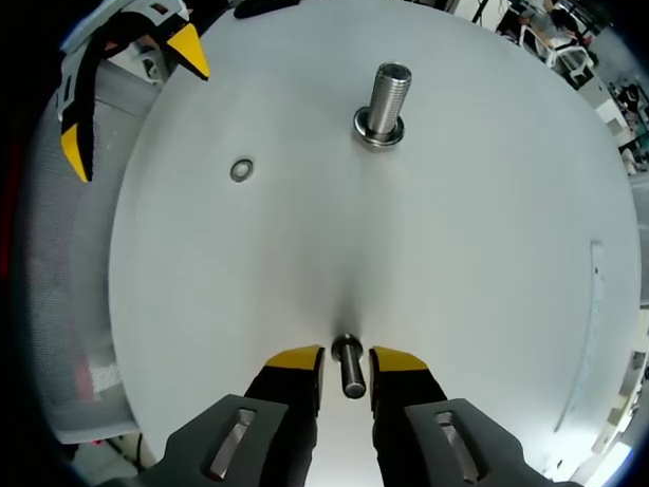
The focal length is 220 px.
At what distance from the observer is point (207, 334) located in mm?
136

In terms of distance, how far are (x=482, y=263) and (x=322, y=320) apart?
12.1cm

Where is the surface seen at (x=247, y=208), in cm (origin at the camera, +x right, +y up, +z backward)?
(-5.3, 2.4, -14.7)

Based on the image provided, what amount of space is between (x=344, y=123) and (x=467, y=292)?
0.154 metres

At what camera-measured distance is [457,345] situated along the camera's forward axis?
127 millimetres

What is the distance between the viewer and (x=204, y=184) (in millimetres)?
152

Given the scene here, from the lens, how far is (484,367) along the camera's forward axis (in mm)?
122

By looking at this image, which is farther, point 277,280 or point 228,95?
point 228,95

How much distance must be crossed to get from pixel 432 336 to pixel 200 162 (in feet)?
0.719

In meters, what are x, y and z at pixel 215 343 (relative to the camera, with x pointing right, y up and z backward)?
(-0.079, -0.071, -0.135)

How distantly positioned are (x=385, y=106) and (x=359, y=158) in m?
0.046

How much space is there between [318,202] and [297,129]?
0.063 m

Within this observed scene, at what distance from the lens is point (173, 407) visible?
0.418 feet

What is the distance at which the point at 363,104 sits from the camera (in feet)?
0.511

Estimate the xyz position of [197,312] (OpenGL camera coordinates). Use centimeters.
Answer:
(-9.3, -4.9, -13.9)

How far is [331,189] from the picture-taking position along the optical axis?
0.146 metres

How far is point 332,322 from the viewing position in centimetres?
13.4

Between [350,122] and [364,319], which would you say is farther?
[350,122]

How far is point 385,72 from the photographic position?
0.087 metres

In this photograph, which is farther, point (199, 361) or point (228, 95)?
point (228, 95)

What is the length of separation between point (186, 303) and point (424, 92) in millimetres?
267
